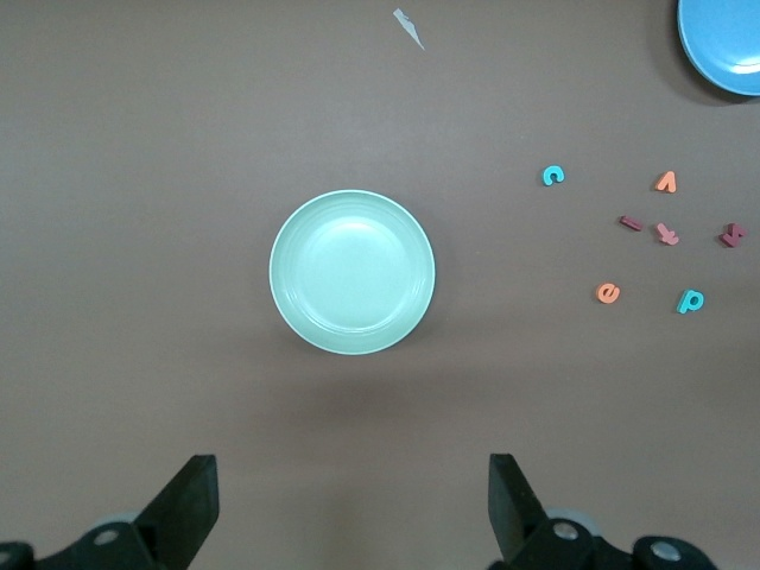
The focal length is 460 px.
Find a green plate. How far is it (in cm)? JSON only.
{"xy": [352, 264], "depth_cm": 56.6}
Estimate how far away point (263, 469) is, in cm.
61.0
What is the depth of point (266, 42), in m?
0.533
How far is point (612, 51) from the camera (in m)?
0.538
